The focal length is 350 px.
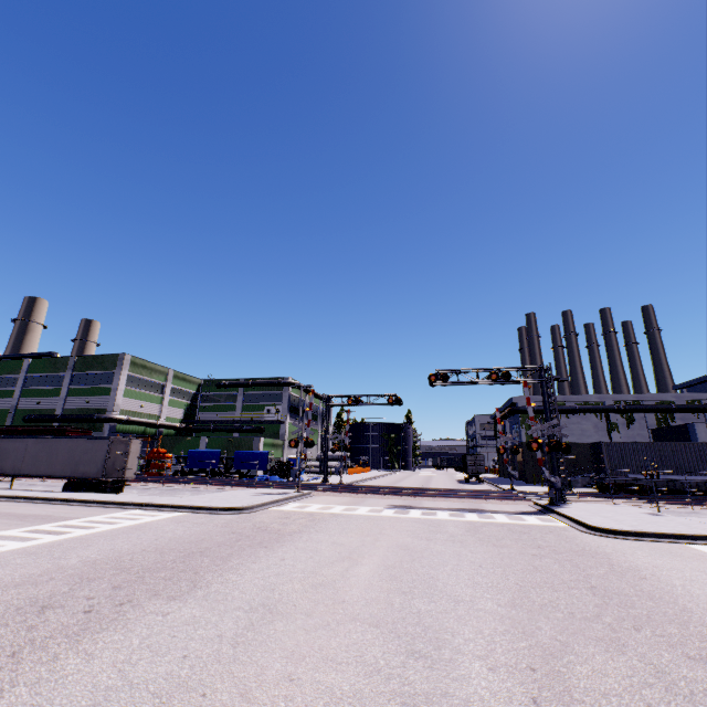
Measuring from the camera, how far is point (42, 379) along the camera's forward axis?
158ft

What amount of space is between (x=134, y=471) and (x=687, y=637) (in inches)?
1162

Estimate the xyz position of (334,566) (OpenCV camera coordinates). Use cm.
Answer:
(-49, 544, 905)

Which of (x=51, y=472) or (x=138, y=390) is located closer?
(x=51, y=472)

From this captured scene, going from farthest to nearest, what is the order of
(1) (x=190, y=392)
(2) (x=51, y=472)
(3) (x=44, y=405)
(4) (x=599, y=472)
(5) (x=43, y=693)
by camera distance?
(1) (x=190, y=392), (3) (x=44, y=405), (4) (x=599, y=472), (2) (x=51, y=472), (5) (x=43, y=693)

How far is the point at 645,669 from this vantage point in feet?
15.6

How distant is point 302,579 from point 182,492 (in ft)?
75.0

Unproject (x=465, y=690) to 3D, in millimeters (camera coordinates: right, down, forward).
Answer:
(1341, 4035, 4227)

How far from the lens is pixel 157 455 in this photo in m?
40.3

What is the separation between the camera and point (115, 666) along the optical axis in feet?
15.0

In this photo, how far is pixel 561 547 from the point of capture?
11625mm

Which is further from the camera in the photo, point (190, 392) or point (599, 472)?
point (190, 392)

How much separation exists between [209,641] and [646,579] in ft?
32.3

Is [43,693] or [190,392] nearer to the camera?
[43,693]

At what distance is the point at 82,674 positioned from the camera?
4387 mm

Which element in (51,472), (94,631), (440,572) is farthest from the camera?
(51,472)

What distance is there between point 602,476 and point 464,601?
26865mm

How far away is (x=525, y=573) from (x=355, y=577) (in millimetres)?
4252

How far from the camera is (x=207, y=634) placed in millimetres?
5430

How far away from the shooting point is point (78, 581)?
7562 mm

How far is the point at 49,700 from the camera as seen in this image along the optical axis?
12.8 feet

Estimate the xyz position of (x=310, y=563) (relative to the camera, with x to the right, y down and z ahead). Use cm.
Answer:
(-111, 547, 920)

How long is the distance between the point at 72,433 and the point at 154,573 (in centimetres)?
4058
